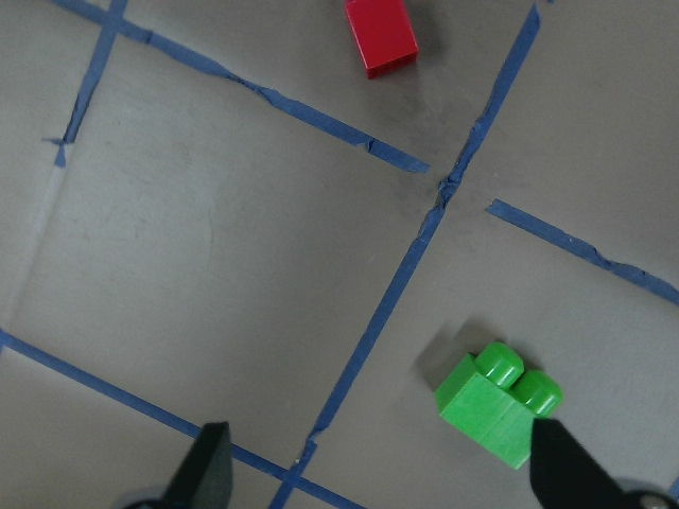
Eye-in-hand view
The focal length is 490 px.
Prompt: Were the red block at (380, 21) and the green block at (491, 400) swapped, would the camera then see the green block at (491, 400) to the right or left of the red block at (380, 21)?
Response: Left.

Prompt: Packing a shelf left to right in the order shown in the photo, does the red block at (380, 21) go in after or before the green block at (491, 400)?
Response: Before.

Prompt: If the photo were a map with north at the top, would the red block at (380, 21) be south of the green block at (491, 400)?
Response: No.

